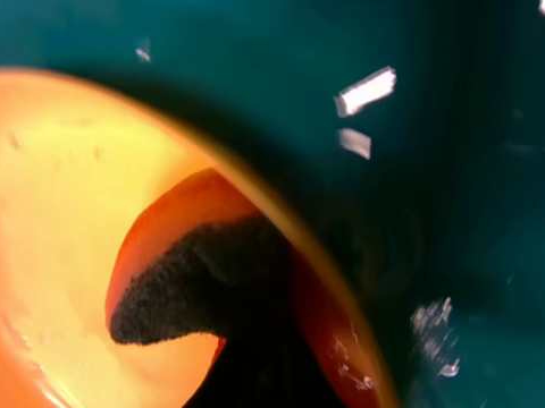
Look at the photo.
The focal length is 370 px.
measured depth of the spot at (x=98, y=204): 11.3 cm
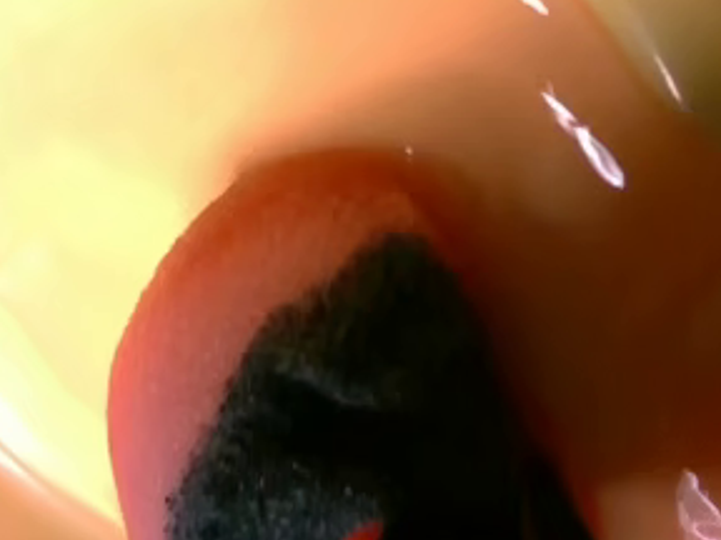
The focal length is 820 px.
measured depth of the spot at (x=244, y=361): 9.3 cm
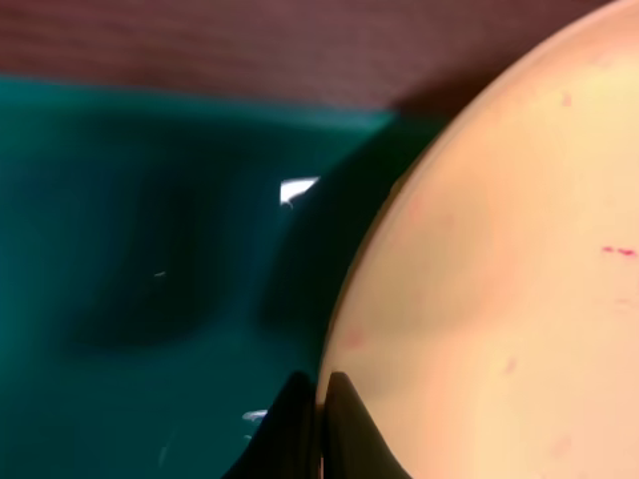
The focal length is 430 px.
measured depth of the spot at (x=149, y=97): 10.7 cm
